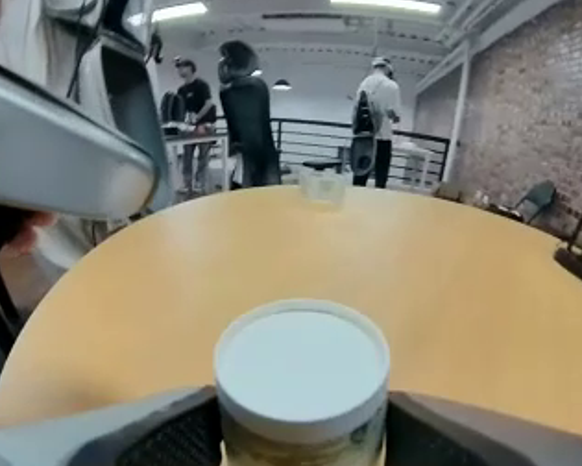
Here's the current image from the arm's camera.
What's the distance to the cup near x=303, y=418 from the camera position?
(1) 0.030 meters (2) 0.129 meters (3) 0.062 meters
3
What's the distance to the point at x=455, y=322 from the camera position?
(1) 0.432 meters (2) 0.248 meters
2
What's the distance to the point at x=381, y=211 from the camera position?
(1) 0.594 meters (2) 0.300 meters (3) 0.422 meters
1
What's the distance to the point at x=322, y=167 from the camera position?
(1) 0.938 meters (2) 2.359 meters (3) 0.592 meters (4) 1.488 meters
4
